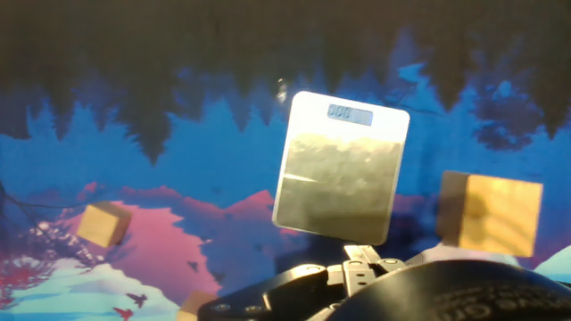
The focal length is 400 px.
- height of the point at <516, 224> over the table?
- 2.4 inches
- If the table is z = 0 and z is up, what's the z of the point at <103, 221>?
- 1.2 inches
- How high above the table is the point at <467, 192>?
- 2.3 inches
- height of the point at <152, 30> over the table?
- 0.0 inches
